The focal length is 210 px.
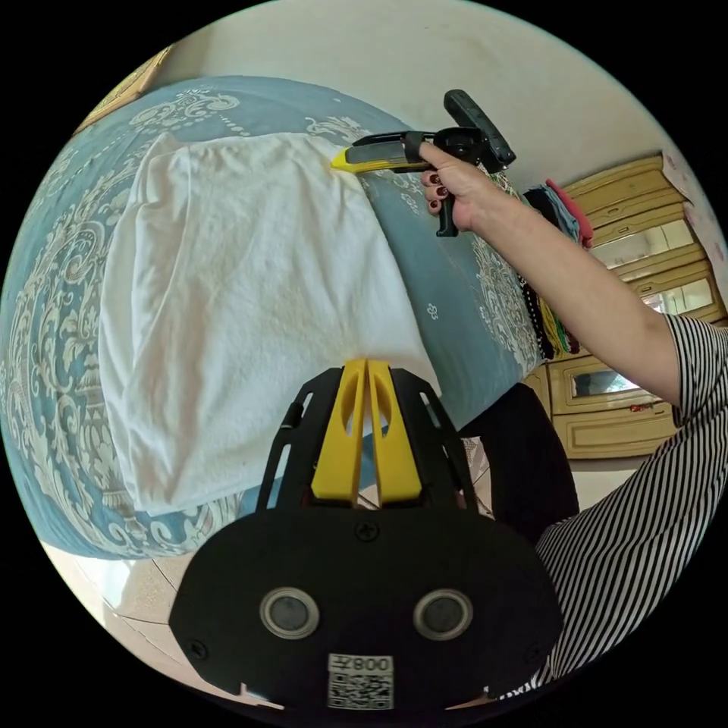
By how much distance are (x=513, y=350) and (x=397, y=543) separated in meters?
0.626

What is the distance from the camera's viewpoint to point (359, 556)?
0.134ft

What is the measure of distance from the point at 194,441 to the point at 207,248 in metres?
0.177

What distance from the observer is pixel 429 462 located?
0.227 feet

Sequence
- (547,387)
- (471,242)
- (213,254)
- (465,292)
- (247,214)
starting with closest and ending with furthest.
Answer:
(213,254)
(247,214)
(465,292)
(471,242)
(547,387)

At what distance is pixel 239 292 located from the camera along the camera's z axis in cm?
17.3

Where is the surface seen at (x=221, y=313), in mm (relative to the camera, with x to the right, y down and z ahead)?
(-127, -50, 159)

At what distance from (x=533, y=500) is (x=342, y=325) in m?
0.573

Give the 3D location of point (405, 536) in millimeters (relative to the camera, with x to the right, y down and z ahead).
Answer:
(10, 43, 45)

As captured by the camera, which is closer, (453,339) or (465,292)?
(453,339)

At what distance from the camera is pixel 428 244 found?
0.373 meters

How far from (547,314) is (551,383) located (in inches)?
51.53

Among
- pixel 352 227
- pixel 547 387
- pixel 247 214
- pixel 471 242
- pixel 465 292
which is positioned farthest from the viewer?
pixel 547 387

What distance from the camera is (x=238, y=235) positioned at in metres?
0.179

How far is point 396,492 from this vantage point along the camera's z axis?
0.062 m

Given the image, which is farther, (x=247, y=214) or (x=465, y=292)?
(x=465, y=292)

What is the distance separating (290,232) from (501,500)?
0.715 meters

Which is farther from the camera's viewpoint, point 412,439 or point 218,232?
point 218,232

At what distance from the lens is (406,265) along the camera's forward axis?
32.4 cm

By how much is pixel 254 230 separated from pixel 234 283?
0.251 feet

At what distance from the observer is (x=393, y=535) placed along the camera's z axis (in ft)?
0.149

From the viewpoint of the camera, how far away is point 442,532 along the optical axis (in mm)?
45

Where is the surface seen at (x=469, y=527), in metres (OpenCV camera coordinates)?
(0.029, 0.043, 0.045)
